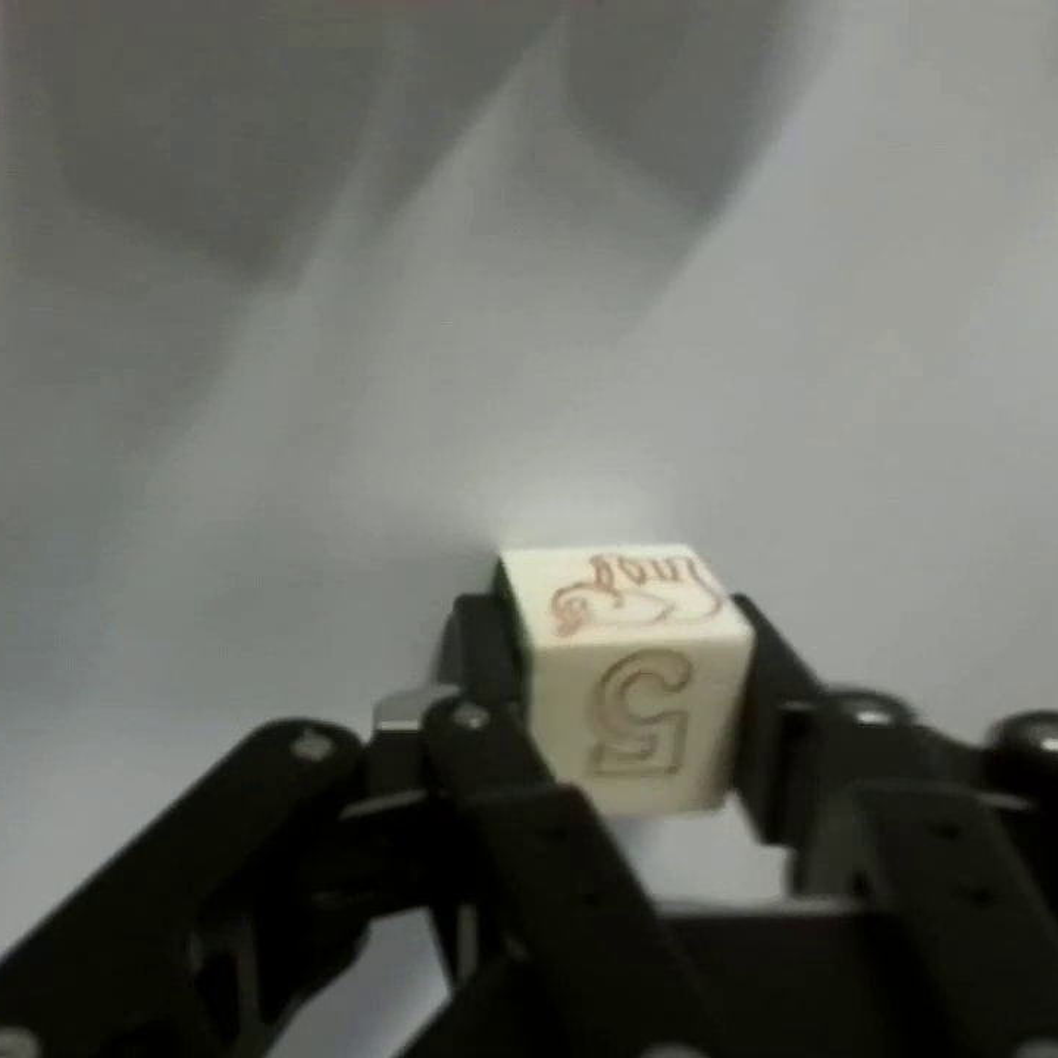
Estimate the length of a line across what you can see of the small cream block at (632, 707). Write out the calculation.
Actual span ≈ 4.1 cm
Opposite edges: (625, 546), (637, 817)
Span in pixels = √((637 - 625)² + (817 - 546)²) = 271 px
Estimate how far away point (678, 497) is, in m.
0.175
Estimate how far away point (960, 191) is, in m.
0.167
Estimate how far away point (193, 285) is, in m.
0.141
